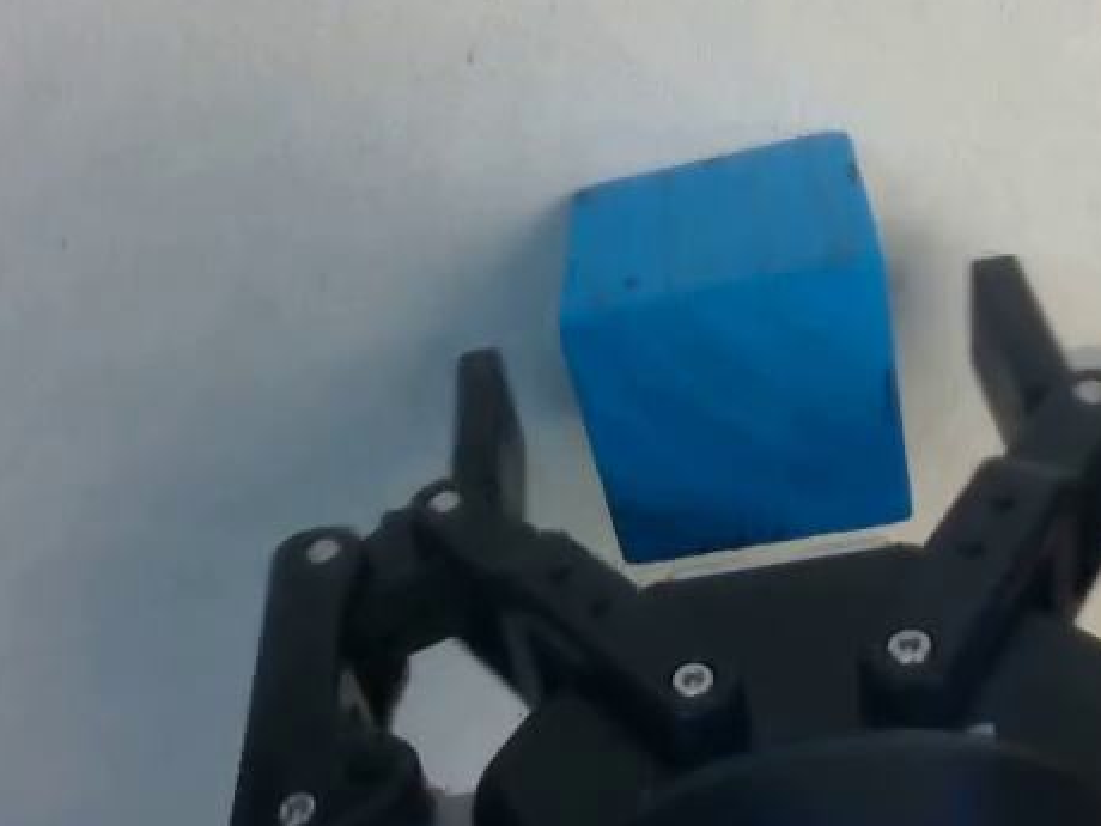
<question>need width of the blue cube
I need it in cm. Number only.</question>
<answer>4.8</answer>
<question>What length does the blue cube have? I need it in cm. Number only.</question>
<answer>6.8</answer>
